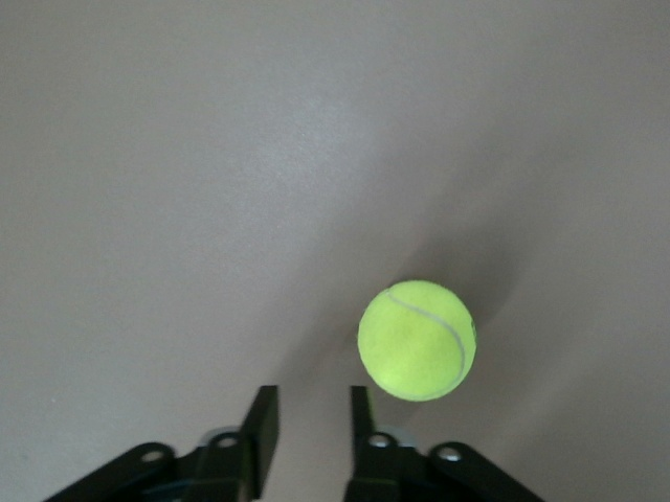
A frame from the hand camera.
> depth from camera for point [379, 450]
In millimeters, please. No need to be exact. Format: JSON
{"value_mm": 113}
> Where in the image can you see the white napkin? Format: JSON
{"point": null}
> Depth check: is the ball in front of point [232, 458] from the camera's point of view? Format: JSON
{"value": false}
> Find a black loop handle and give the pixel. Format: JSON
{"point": null}
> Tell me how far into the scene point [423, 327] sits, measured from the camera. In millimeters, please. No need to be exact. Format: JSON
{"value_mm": 165}
